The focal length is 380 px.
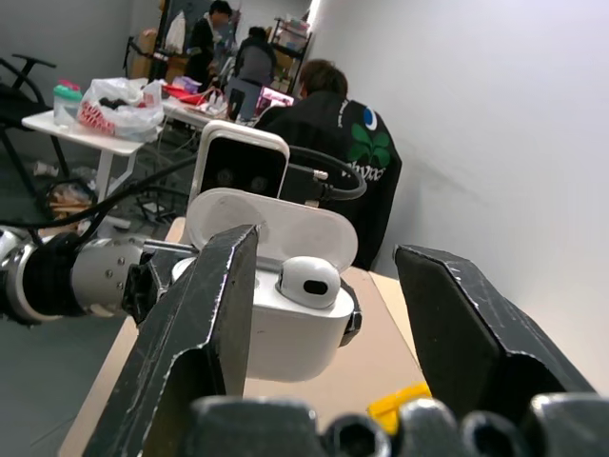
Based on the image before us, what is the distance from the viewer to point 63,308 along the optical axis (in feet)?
0.90

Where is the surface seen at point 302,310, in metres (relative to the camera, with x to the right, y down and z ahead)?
(0.001, 0.029, 0.132)

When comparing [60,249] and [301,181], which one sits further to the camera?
[60,249]

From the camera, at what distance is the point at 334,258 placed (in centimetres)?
18.2

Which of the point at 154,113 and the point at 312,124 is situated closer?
the point at 312,124

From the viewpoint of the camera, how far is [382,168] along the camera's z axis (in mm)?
1319

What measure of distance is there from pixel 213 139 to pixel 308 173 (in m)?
0.05

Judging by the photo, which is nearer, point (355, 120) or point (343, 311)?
point (343, 311)

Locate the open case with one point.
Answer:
(284, 329)

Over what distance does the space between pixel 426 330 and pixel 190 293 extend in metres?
0.05

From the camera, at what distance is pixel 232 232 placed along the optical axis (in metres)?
0.09

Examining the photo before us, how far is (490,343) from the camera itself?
62 mm

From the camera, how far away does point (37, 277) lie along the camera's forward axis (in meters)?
0.27

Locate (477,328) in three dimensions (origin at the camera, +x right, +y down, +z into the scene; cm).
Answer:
(3.1, 1.8, 6.5)

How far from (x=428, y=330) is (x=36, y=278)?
0.29 m

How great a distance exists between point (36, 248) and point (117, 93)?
136.3 cm

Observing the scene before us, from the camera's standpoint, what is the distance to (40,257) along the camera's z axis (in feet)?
0.90

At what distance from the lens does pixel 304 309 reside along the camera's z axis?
0.438 feet
